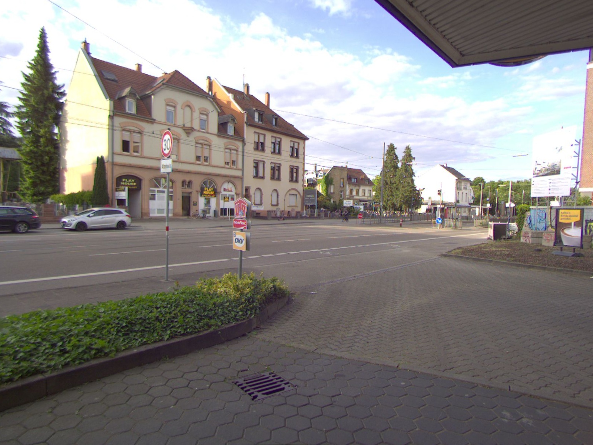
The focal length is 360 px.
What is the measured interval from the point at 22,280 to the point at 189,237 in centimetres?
1019

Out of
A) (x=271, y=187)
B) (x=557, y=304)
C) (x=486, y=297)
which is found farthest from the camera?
(x=271, y=187)

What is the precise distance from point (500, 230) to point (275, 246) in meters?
15.8

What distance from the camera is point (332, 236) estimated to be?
839 inches

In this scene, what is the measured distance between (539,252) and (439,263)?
3.53 meters

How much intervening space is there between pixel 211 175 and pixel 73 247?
93.9 feet

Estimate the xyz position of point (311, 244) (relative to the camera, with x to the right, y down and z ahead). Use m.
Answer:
(0.67, 1.00, 16.97)

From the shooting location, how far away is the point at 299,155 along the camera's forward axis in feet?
174

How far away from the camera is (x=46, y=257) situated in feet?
35.6

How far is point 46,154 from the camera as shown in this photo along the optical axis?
3835 centimetres

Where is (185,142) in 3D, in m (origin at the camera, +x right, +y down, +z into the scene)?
(-11.71, -8.14, 38.28)

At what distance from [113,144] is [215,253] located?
24.9m

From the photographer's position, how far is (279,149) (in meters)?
49.7

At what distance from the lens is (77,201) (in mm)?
32767

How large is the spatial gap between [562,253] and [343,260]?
7136 millimetres

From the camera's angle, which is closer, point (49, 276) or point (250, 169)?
point (49, 276)

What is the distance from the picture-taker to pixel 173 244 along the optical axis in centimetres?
1497

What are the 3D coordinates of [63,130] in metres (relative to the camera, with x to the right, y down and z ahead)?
(-24.92, -9.45, 38.46)

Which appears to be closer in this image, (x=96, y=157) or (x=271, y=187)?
(x=96, y=157)

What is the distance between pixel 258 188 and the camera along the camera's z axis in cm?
4723

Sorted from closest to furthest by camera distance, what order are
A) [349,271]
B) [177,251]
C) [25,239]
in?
1. [349,271]
2. [177,251]
3. [25,239]

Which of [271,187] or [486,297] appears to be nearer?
[486,297]

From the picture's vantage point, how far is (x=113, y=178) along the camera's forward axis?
3258 centimetres
